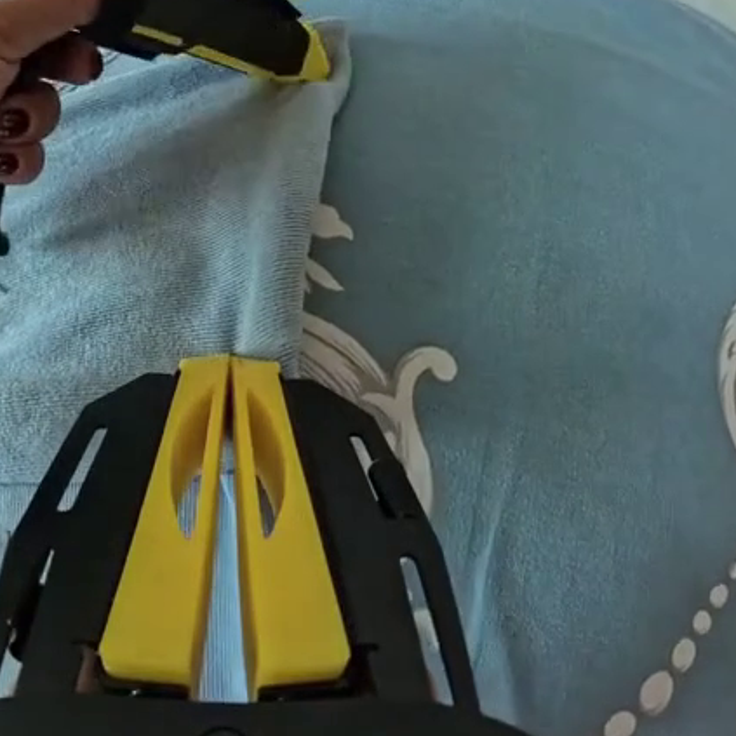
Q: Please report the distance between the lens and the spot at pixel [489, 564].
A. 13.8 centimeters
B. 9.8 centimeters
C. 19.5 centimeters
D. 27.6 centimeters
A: C
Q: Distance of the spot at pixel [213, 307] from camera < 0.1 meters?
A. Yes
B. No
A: B
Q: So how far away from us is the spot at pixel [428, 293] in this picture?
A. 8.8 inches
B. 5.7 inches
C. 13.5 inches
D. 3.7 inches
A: A
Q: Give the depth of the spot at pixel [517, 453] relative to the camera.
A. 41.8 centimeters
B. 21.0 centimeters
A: B
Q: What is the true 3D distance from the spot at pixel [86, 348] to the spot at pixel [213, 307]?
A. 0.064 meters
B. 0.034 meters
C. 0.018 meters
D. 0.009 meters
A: A
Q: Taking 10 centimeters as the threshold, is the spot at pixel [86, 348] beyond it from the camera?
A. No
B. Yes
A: B
